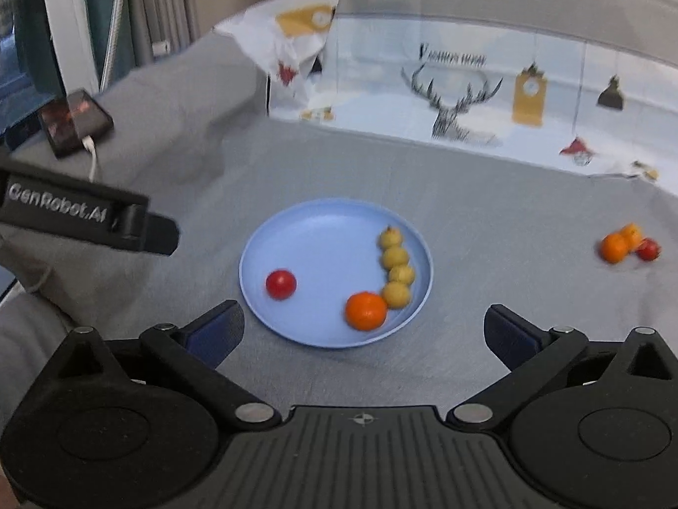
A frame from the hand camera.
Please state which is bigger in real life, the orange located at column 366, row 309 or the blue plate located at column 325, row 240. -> blue plate
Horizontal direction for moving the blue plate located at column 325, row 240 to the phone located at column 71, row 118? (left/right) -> left
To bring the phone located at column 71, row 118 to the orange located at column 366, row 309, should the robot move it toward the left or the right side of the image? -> right
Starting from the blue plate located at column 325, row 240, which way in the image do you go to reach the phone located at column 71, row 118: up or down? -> up
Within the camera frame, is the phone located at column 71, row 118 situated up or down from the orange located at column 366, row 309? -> up
